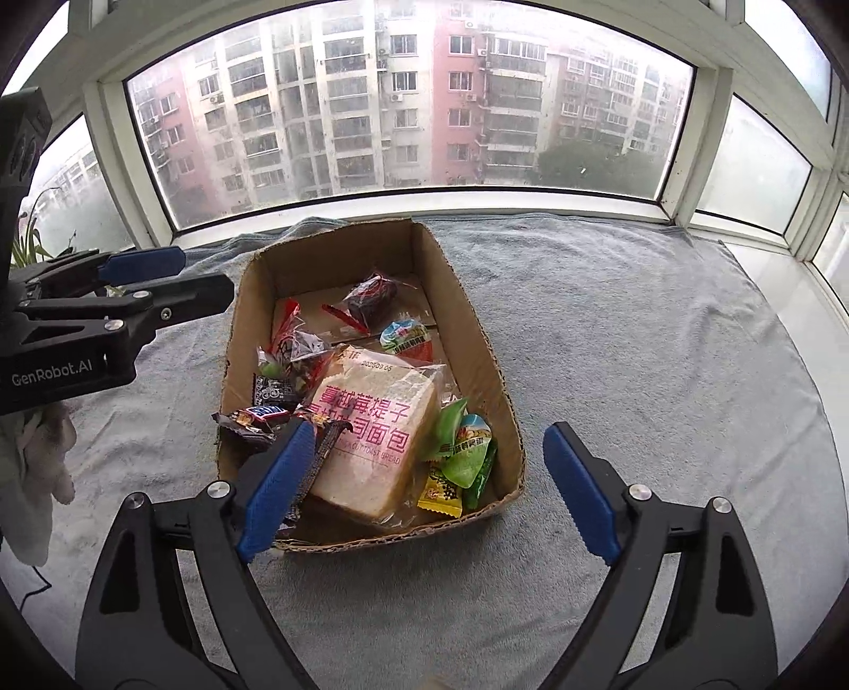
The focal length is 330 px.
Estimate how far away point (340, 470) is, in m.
0.17
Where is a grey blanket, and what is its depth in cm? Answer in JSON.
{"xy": [637, 345], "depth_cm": 27.4}
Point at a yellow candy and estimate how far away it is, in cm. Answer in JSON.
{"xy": [438, 493], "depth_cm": 18.4}
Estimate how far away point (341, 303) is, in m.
0.31
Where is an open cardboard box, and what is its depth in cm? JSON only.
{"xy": [481, 339], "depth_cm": 20.7}
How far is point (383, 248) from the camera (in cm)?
30.9
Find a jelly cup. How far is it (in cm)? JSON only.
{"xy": [406, 336], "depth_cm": 25.6}
